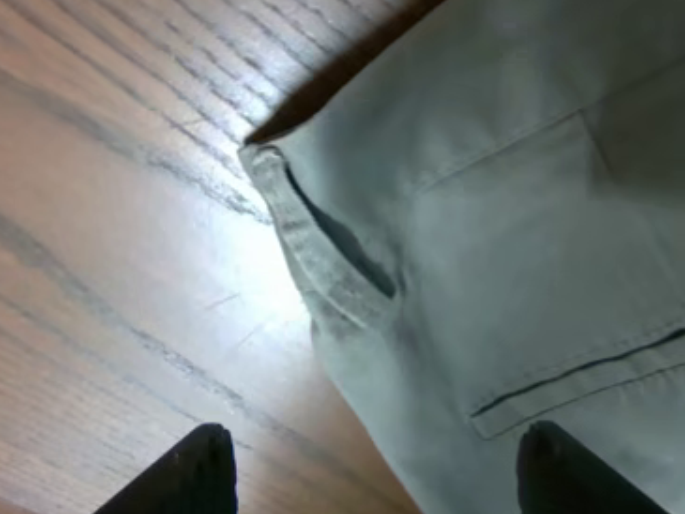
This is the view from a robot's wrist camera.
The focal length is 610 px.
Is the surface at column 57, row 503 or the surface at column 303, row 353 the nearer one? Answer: The surface at column 303, row 353
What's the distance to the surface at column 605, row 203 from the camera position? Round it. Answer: 0.15 m
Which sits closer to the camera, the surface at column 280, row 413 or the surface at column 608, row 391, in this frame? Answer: The surface at column 608, row 391
